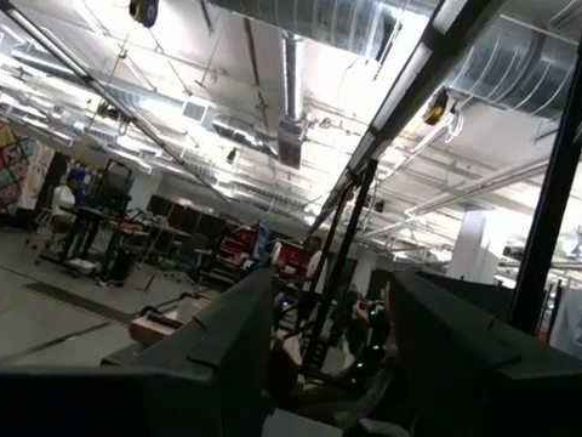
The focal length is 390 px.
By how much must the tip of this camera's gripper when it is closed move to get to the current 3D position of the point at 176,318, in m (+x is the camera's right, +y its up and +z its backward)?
(-0.573, -0.470, -1.819)

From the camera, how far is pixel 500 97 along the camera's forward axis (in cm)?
234.2

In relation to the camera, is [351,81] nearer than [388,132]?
No

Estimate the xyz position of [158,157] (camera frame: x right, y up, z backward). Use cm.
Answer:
(-200.6, 92.6, -598.6)

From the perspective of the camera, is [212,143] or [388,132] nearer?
[388,132]

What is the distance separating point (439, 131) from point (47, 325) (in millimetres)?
3887

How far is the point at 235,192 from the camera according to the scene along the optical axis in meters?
5.97

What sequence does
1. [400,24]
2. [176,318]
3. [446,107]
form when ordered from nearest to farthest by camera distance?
[176,318] → [400,24] → [446,107]

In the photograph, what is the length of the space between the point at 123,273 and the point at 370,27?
4.75 metres

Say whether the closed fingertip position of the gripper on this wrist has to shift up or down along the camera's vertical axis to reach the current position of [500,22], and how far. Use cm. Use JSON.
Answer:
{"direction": "up", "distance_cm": 111.2}

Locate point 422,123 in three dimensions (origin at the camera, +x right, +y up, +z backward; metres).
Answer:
(1.207, 0.872, -3.566)

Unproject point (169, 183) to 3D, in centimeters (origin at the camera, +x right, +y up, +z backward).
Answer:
(-187.0, 53.0, -608.0)

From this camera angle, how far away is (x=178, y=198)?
19.890ft

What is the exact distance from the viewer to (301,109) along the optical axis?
4.06m

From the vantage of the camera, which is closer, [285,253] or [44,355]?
[44,355]

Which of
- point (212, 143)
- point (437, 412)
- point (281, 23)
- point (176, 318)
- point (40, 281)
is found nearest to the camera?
point (437, 412)

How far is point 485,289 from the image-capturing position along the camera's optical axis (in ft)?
12.09

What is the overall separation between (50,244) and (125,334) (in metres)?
2.64

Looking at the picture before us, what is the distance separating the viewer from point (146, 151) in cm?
596.9

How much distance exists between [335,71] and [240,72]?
1163 mm

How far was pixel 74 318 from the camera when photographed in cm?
382.5

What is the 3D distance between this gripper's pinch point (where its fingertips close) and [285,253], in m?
5.24

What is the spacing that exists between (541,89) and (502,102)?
22.1 centimetres

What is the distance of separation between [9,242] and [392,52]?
5941mm

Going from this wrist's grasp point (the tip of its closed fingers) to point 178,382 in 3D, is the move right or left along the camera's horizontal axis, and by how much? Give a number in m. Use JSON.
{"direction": "left", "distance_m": 0.025}

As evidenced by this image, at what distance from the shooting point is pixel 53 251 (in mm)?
5609

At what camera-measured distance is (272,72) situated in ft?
12.91
